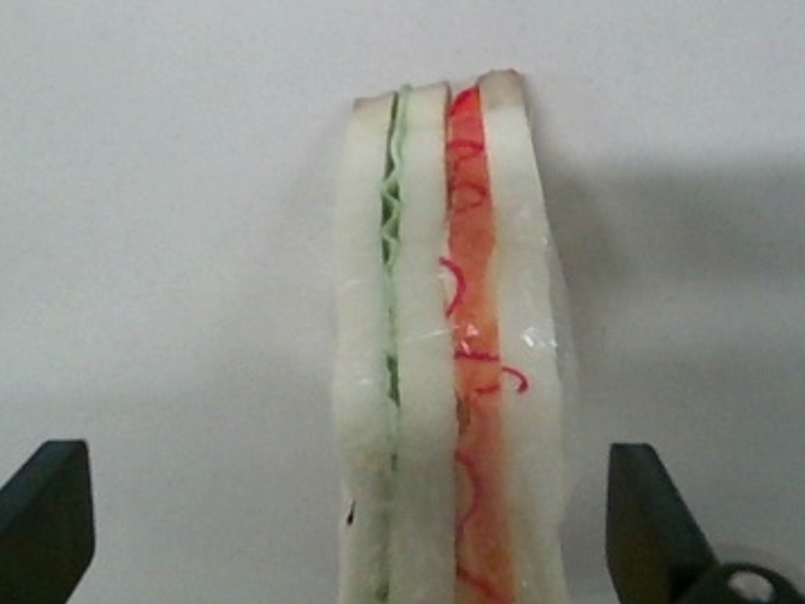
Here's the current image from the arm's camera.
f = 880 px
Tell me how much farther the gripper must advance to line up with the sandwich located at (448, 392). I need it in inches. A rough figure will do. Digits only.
1
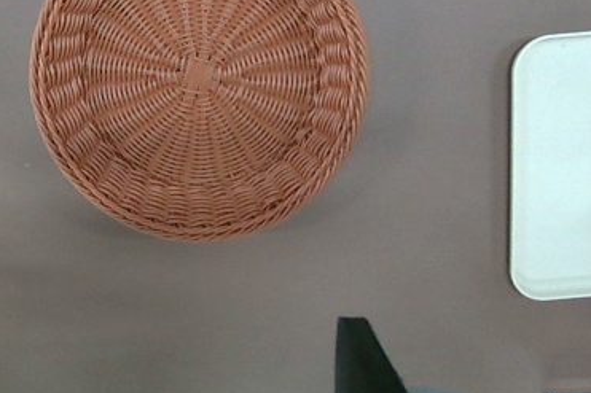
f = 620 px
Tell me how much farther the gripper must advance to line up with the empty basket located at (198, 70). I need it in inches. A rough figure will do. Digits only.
17
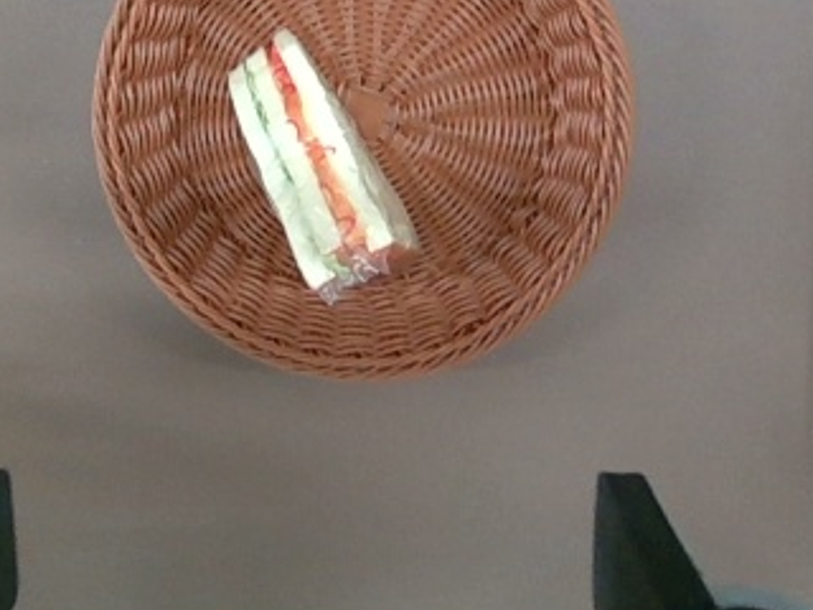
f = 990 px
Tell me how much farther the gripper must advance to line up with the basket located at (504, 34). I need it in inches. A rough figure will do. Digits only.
17
